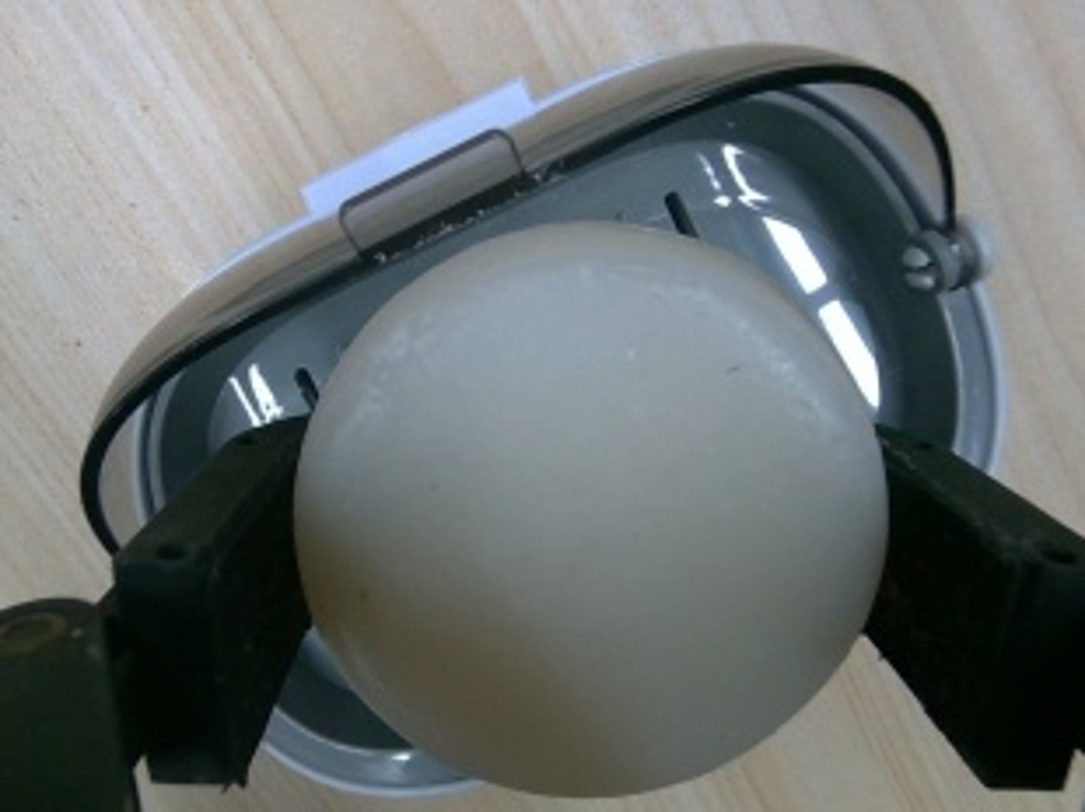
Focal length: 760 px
the white ball seen at (x=589, y=491), width About 6 cm
